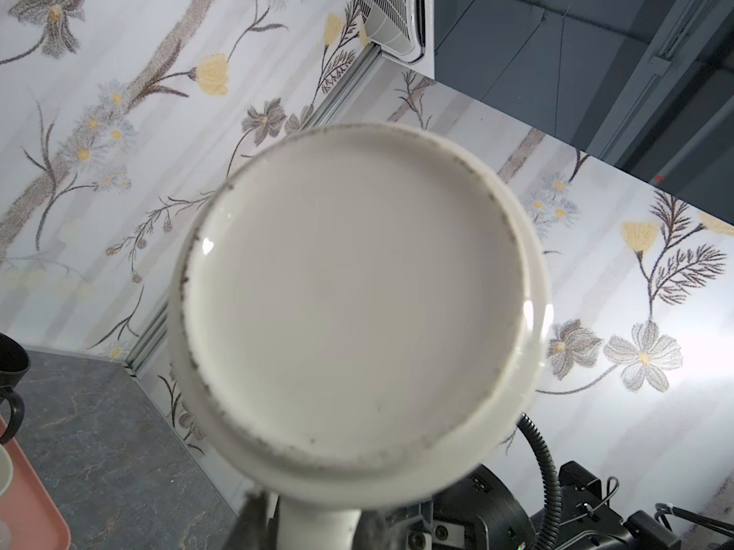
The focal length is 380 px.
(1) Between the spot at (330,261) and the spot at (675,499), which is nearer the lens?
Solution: The spot at (330,261).
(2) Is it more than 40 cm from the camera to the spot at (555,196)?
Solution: Yes.
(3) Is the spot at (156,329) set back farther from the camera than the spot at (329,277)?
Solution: Yes.
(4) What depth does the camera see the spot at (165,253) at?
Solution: Around 80.1 cm.
